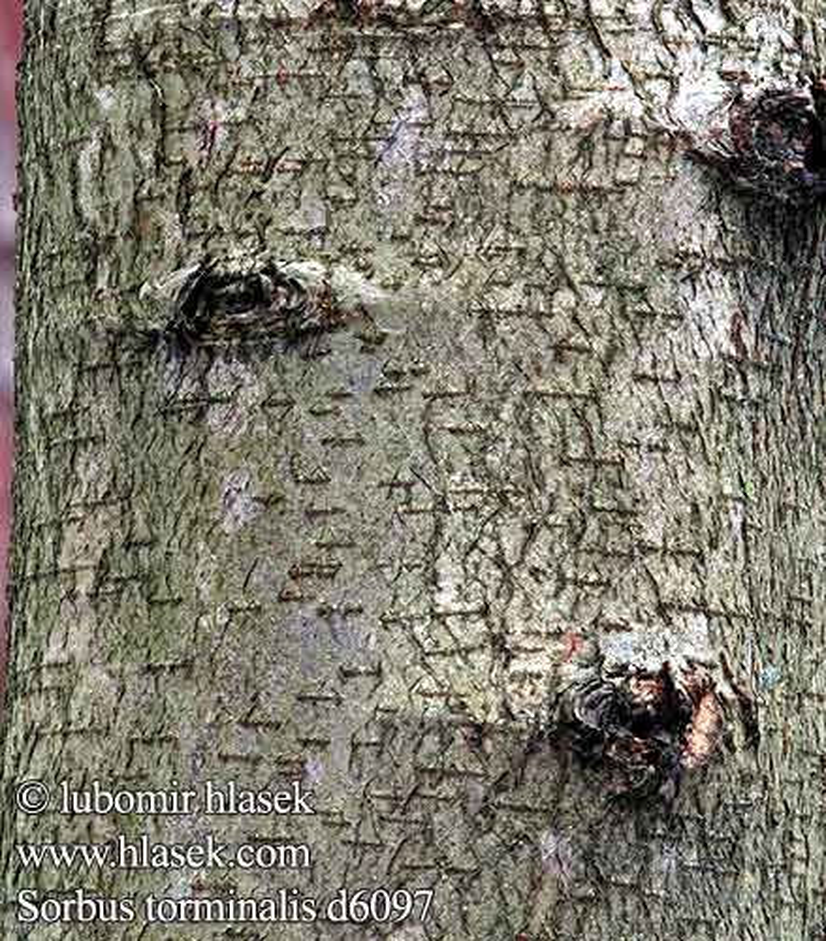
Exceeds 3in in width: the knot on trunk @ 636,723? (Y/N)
N
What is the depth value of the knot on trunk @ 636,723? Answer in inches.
About 39.4in
